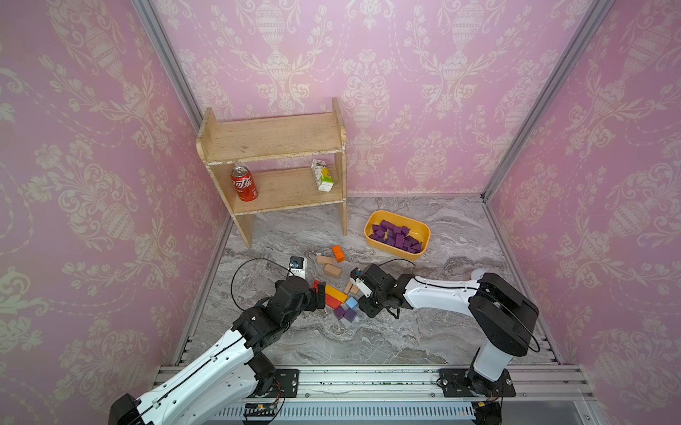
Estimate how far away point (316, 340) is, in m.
0.83
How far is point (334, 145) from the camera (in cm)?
76.5
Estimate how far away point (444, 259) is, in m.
1.02
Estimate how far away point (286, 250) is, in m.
1.04
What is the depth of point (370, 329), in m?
0.85
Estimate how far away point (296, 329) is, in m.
0.86
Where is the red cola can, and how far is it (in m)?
(242, 180), 0.839 m
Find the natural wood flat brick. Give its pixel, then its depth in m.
(332, 270), 0.960 m
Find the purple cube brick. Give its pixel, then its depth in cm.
(349, 314), 86.2 cm
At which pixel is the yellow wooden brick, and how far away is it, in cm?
(330, 291), 92.5 cm
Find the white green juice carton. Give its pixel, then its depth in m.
(324, 181), 0.906 m
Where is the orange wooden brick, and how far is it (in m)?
(339, 256), 1.001 m
